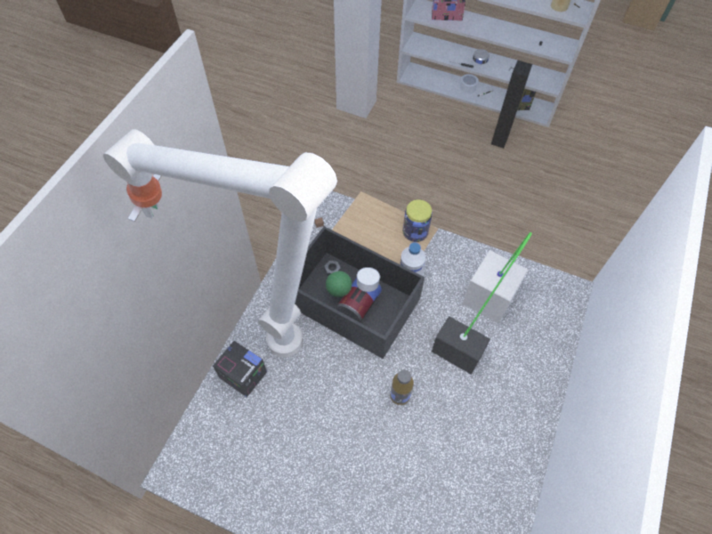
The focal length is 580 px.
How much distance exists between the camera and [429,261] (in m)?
1.61

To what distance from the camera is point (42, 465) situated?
7.213 ft

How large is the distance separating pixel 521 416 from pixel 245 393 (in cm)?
66.3

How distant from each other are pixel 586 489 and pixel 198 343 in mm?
1508

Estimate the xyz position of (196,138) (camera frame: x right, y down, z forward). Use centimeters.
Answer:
(-45.0, -36.2, 162.3)

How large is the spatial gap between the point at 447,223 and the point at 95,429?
1.78 meters

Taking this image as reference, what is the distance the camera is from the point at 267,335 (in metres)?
1.45

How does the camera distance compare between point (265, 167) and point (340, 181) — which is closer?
point (265, 167)

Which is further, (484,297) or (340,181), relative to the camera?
(340,181)

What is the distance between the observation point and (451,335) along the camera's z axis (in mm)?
1387

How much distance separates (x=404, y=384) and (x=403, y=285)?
0.31m

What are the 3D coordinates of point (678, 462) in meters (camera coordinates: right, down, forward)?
(1.246, 0.754, 2.225)

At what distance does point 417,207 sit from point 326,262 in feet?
0.96

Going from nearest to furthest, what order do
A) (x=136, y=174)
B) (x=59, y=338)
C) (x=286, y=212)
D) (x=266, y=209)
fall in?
(x=286, y=212) < (x=136, y=174) < (x=59, y=338) < (x=266, y=209)

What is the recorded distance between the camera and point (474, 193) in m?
2.90

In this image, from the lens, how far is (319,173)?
821 mm

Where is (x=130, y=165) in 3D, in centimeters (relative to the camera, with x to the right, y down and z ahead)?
(-42.4, -19.2, 108.3)

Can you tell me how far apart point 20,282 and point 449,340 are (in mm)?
945

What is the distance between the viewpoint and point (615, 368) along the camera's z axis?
108.7 centimetres

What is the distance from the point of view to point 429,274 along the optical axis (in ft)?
5.20

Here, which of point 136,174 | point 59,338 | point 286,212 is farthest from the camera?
point 59,338

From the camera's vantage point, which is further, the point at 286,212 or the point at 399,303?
the point at 399,303

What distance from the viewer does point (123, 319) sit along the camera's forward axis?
1.60 meters
